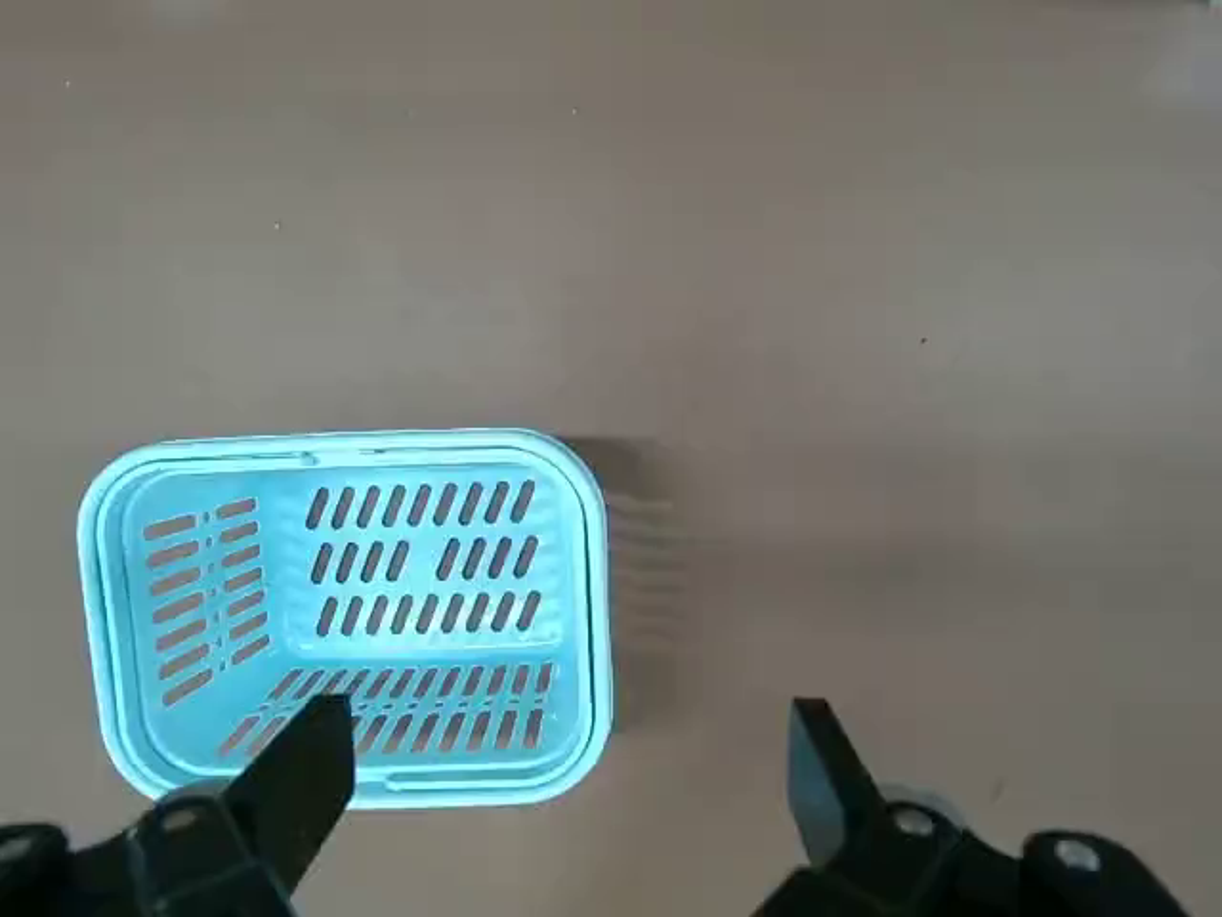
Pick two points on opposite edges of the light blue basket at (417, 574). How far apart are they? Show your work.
True span ≈ 32.1 cm
Opposite edges: (89, 629), (606, 614)
Apparent span = √((606 - 89)² + (629 - 614)²) = 517 px
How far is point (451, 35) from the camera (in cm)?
58.3
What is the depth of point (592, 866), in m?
0.66
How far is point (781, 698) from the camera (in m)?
0.64
